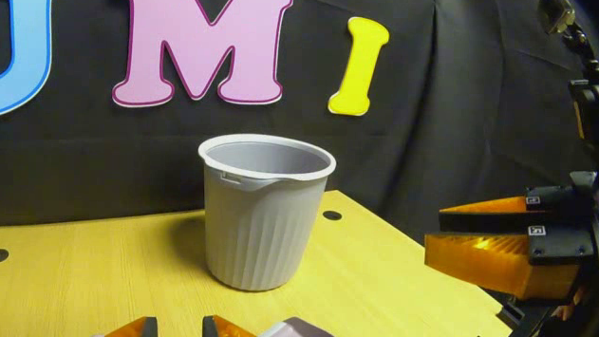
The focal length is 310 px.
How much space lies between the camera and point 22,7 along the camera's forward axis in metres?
0.271

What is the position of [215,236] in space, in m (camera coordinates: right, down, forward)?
(-0.134, 0.129, 0.478)

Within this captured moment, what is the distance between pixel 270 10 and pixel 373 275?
0.654 metres

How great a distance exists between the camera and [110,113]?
1.538 feet

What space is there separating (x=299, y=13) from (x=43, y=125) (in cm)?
60.6

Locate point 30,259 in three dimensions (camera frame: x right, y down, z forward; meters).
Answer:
(-0.506, 0.209, 0.394)

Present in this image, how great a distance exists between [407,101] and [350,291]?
73.9 centimetres

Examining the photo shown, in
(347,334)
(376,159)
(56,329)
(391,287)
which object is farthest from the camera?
(376,159)

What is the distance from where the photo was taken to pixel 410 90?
0.978 m

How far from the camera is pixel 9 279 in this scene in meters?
0.325

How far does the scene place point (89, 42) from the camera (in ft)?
1.274

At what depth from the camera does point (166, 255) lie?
534mm

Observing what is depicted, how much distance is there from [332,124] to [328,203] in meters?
0.255

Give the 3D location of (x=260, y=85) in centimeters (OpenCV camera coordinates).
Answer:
(-7.6, -20.5, 64.6)

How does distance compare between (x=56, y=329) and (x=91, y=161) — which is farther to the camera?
(x=91, y=161)

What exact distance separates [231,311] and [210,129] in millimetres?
415

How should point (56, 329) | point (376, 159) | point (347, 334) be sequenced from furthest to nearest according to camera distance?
point (376, 159)
point (347, 334)
point (56, 329)

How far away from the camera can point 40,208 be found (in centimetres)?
45.1

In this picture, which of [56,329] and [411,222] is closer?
[56,329]

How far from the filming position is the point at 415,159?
1073 mm

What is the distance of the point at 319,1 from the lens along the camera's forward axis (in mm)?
639

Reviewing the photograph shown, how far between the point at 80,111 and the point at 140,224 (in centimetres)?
33.0

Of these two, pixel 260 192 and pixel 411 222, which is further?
pixel 411 222
